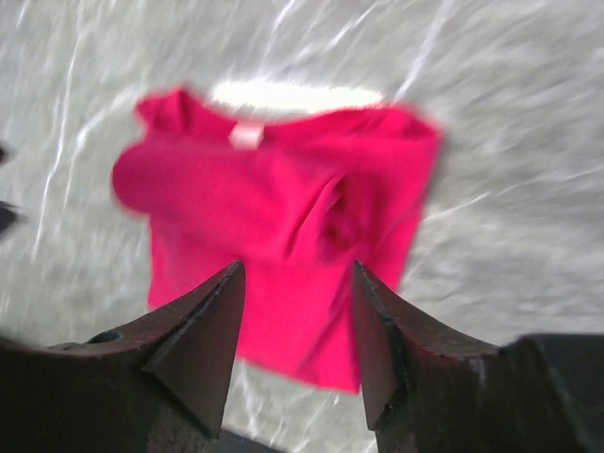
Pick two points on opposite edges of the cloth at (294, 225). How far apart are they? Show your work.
Real size ≈ 21.3 cm
Opposite edges: (115, 165), (404, 262)
Apparent size = √((404 − 115)² + (262 − 165)²) = 305 px
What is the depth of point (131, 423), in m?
0.061
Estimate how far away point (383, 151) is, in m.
0.240
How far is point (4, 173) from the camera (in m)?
0.413
